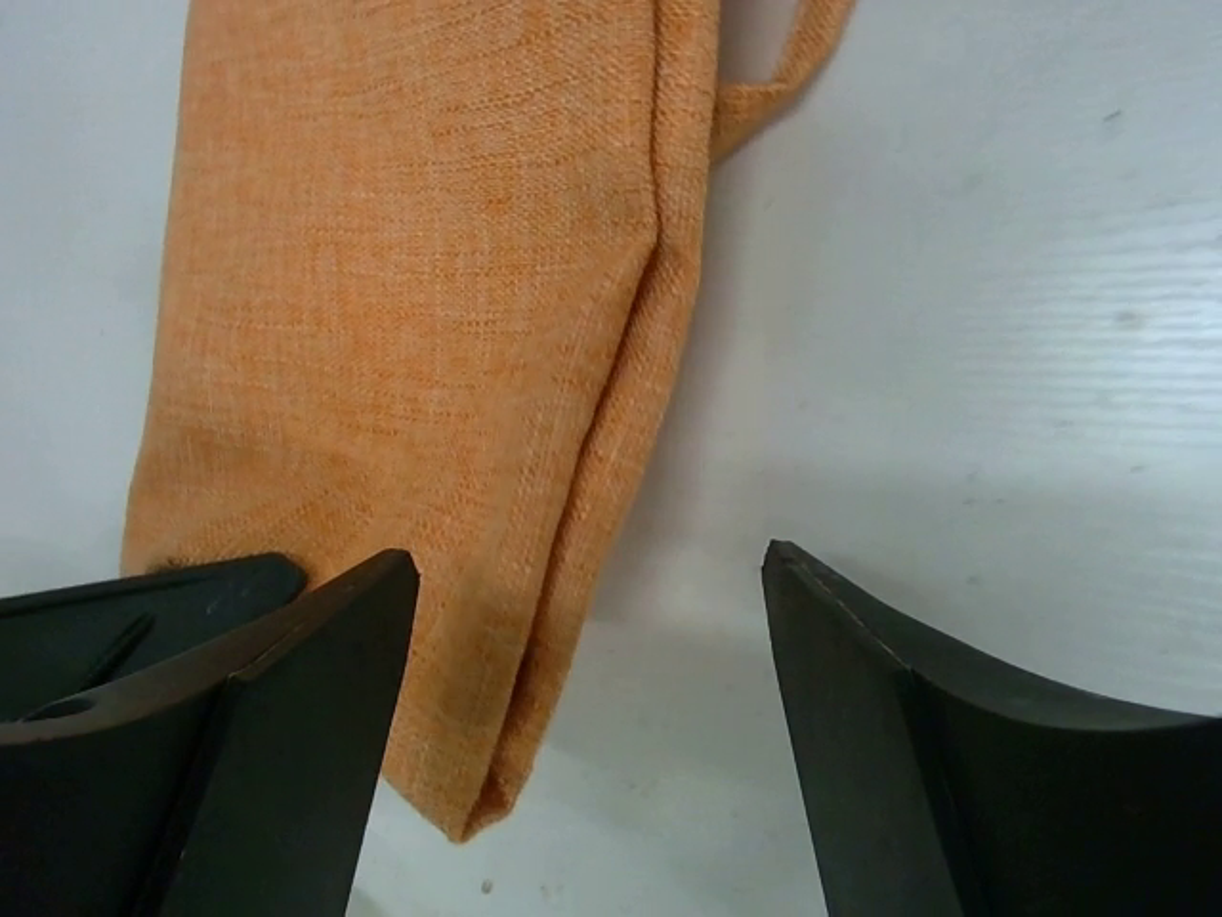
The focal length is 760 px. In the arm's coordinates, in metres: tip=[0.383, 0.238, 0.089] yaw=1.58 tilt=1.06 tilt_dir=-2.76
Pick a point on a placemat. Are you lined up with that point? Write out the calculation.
Placemat: pixel (421, 325)
Going straight down, the gripper lands at: (723, 550)
Offset right in the image ≈ -0.067 m
Offset up in the image ≈ 0.062 m
Image right, in the arm's axes = (cos(yaw), sin(yaw)) = (cos(1.58), sin(1.58)) = (-0.009, 1.000)
Image up, in the arm's axes = (-sin(yaw), cos(yaw)) = (-1.000, -0.009)
Move = offset right × image right + offset up × image up = -0.067 × (-0.009, 1.000) + 0.062 × (-1.000, -0.009) = (-0.061, -0.068) m
Goal = tip + move = (0.383, 0.238) + (-0.061, -0.068) = (0.322, 0.170) m
Distance to move = √((-0.061)² + (-0.068)²) = 0.091 m
Lined up (within 0.02 m)? 0.091 ≥ 0.02, so no
